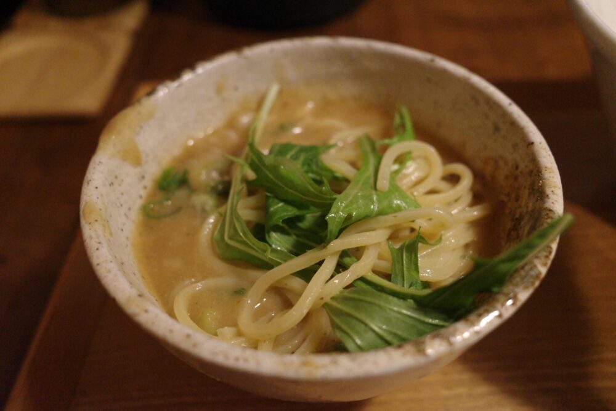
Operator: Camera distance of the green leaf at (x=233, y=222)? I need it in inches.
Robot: 8.1 inches
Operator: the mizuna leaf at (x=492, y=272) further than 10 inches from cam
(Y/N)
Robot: N
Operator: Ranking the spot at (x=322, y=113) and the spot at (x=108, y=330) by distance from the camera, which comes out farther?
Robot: The spot at (x=322, y=113)
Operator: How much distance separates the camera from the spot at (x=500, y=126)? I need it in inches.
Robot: 8.5 inches
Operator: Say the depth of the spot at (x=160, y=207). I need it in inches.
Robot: 9.0 inches
